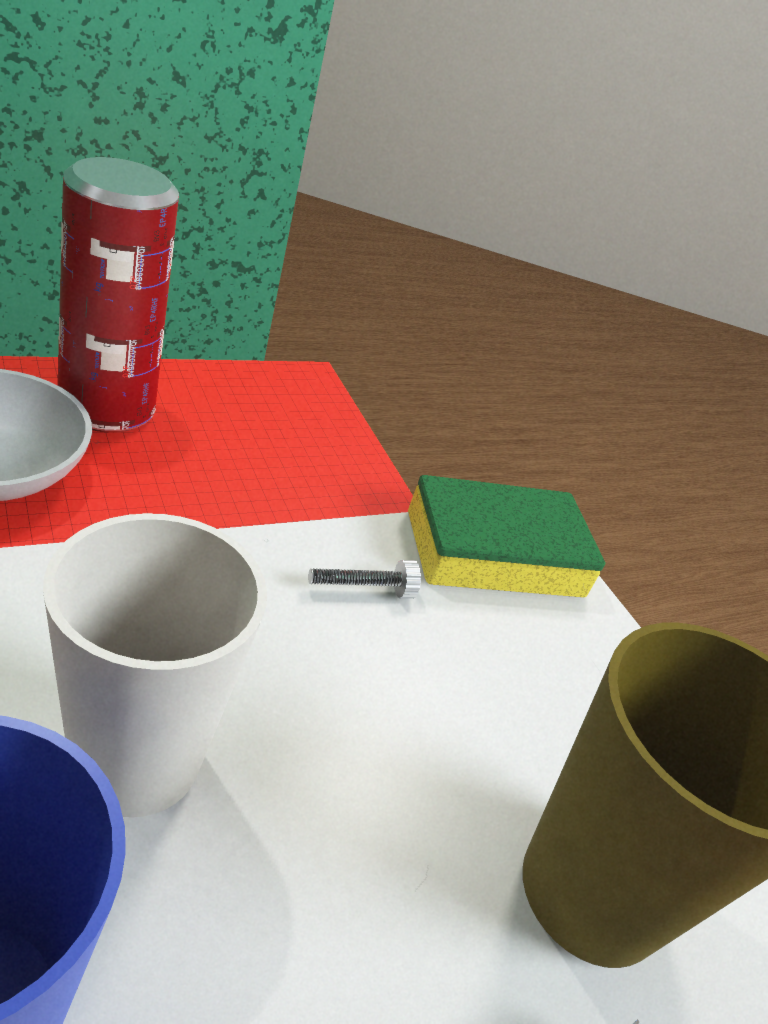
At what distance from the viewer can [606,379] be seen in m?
2.34

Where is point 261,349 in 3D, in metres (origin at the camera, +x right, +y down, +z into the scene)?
(-0.106, -0.141, 0.739)

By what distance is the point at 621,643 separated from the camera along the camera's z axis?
0.910 ft

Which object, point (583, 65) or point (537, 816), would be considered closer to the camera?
point (537, 816)

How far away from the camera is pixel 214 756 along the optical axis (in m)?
0.33

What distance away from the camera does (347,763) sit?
0.34 m

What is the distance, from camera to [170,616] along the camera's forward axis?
31.0 centimetres

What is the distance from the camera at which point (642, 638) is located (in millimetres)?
284

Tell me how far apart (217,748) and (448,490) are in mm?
193

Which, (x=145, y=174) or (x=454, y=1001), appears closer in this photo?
(x=454, y=1001)

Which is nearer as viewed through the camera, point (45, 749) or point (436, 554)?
point (45, 749)

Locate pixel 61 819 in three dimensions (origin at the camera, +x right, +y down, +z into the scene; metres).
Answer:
(-0.087, 0.083, 0.229)

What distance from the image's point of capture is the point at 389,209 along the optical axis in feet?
9.34

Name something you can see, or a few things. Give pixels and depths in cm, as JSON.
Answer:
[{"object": "bolt", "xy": [398, 579], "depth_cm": 42.0}, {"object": "can", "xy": [114, 287], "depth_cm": 41.3}]

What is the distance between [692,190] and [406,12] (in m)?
1.03

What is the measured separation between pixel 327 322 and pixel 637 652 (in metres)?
1.97

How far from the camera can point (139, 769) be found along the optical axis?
0.28m

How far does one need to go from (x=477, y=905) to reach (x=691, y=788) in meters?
0.09
